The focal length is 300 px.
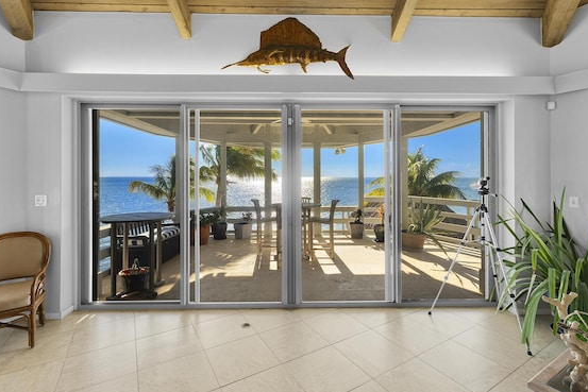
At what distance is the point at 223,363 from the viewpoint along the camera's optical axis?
227 cm

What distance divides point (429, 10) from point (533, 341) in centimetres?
321

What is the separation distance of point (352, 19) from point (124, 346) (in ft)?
12.0

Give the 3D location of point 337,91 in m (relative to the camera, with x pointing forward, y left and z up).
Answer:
(2.90, -0.43, 1.02)

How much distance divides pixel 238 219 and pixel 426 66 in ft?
8.29

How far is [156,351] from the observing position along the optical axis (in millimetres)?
2437

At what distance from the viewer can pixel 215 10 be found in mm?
2967

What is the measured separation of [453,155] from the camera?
3.26 metres

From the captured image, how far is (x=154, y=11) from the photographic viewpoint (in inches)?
117

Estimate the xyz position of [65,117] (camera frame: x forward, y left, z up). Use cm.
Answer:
(299, 228, 79)

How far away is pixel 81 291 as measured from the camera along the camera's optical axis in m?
3.20

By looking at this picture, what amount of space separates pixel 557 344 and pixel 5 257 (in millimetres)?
4822

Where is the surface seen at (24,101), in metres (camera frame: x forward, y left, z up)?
(2.90, 2.61, 0.93)

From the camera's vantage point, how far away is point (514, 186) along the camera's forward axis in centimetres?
306

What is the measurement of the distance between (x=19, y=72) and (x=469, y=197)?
4661 mm

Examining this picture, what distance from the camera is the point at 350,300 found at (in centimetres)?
326

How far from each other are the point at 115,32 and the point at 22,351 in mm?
2948

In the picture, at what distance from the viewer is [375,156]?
10.6 feet
